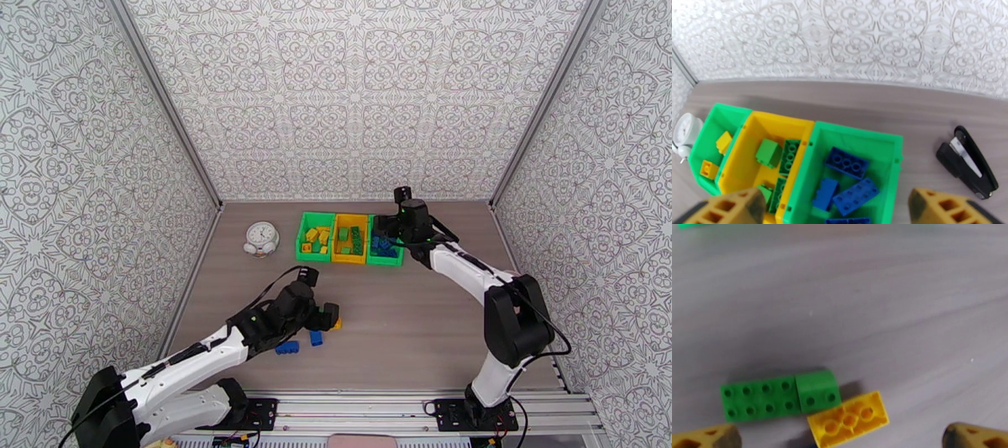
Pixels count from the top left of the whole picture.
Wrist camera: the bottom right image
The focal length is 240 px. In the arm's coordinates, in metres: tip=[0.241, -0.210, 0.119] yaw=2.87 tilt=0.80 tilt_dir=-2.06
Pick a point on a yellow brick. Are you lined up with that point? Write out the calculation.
Yellow brick: at (848, 427)
Where the gripper would land if it went straight down: (813, 421)
Offset right in the picture ≈ 0.028 m
Offset up in the picture ≈ -0.006 m
Picture right, in the arm's axes = (cos(yaw), sin(yaw)) = (cos(2.87), sin(2.87)) = (-0.963, 0.268)
Picture up, in the arm's axes = (-sin(yaw), cos(yaw)) = (-0.268, -0.963)
Move = offset right × picture right + offset up × picture up = 0.028 × (-0.963, 0.268) + (-0.006) × (-0.268, -0.963) = (-0.025, 0.013) m
Target = tip + move = (0.241, -0.210) + (-0.025, 0.013) = (0.216, -0.197) m
Length of the move = √((-0.025)² + 0.013²) = 0.028 m
Lined up (within 0.02 m)? 0.028 ≥ 0.02, so no
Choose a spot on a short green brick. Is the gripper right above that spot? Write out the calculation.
Short green brick: at (818, 390)
Where the gripper would land if it went straight down: (813, 421)
Offset right in the picture ≈ 0.002 m
Offset up in the picture ≈ 0.024 m
Picture right, in the arm's axes = (cos(yaw), sin(yaw)) = (cos(2.87), sin(2.87)) = (-0.963, 0.268)
Picture up, in the arm's axes = (-sin(yaw), cos(yaw)) = (-0.268, -0.963)
Move = offset right × picture right + offset up × picture up = 0.002 × (-0.963, 0.268) + 0.024 × (-0.268, -0.963) = (-0.008, -0.023) m
Target = tip + move = (0.241, -0.210) + (-0.008, -0.023) = (0.233, -0.233) m
Length of the move = √((-0.008)² + (-0.023)²) = 0.024 m
Lined up (within 0.02 m)? 0.024 ≥ 0.02, so no
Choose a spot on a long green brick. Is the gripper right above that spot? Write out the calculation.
Long green brick: at (760, 398)
Where the gripper would land if it went straight down: (813, 421)
Offset right in the picture ≈ -0.043 m
Offset up in the picture ≈ 0.016 m
Picture right, in the arm's axes = (cos(yaw), sin(yaw)) = (cos(2.87), sin(2.87)) = (-0.963, 0.268)
Picture up, in the arm's axes = (-sin(yaw), cos(yaw)) = (-0.268, -0.963)
Move = offset right × picture right + offset up × picture up = -0.043 × (-0.963, 0.268) + 0.016 × (-0.268, -0.963) = (0.037, -0.027) m
Target = tip + move = (0.241, -0.210) + (0.037, -0.027) = (0.278, -0.237) m
Length of the move = √(0.037² + (-0.027)²) = 0.046 m
Lined up (within 0.02 m)? 0.046 ≥ 0.02, so no
